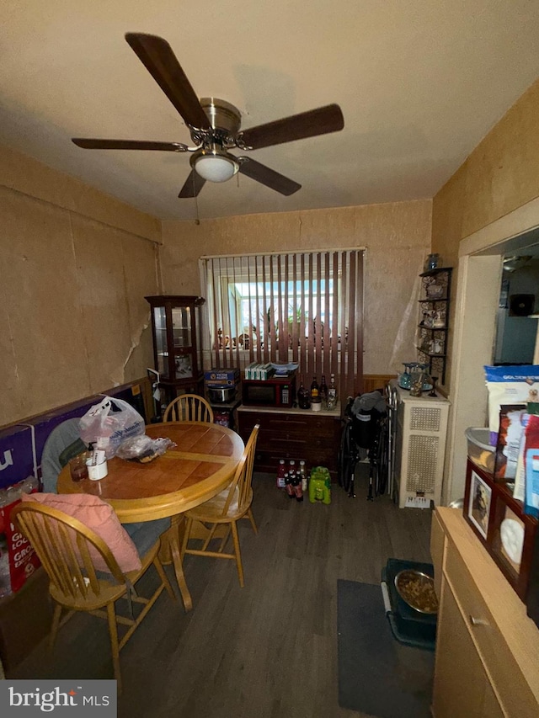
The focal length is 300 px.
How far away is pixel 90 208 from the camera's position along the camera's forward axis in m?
2.55

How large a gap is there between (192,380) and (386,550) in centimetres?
237

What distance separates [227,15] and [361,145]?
117 cm

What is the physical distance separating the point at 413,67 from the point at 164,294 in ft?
10.1

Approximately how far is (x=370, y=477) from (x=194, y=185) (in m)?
2.71

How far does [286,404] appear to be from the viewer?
9.97 ft

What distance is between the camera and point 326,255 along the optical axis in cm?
314

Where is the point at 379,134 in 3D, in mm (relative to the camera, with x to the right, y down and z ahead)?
(680, -1392, 1833)

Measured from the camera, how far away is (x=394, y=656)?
1496mm

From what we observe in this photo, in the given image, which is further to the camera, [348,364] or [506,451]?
[348,364]

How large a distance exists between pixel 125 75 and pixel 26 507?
192cm

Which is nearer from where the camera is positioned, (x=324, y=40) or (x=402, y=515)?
(x=324, y=40)

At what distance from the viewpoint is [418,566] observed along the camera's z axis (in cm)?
178

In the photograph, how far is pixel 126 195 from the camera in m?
2.76

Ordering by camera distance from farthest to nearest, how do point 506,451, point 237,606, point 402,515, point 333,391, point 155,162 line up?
1. point 333,391
2. point 402,515
3. point 155,162
4. point 237,606
5. point 506,451

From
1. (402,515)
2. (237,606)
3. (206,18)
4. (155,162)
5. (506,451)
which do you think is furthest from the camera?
(402,515)

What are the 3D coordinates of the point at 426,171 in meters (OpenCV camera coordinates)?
(1.23, -1.47, 2.32)

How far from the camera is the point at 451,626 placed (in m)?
1.06

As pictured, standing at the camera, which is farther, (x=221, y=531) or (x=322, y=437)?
(x=322, y=437)

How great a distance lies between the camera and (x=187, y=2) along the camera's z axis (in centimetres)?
104

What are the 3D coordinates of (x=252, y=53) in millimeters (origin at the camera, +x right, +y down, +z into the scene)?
(-73, -1285, 1245)

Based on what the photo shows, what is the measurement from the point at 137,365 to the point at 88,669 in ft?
7.80

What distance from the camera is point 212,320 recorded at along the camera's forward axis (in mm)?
3572
